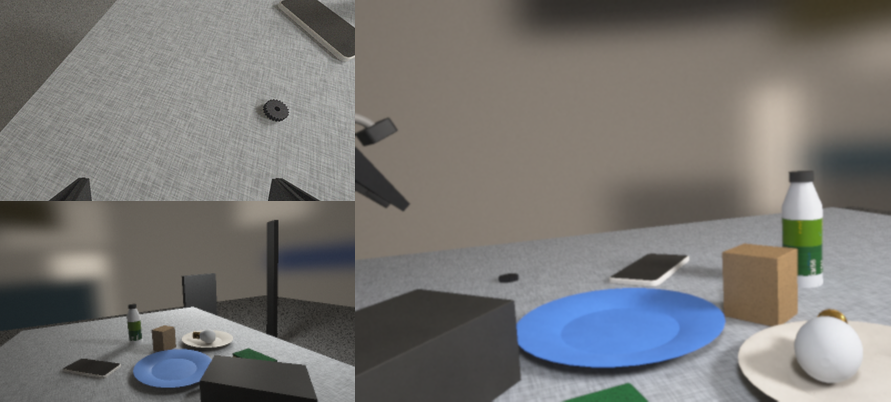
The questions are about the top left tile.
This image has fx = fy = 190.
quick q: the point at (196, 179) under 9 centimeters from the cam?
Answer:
no
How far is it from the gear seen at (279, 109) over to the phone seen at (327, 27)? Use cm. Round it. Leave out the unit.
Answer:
20
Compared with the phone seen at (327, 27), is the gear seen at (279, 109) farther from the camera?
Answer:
no
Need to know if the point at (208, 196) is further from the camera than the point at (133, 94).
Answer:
no
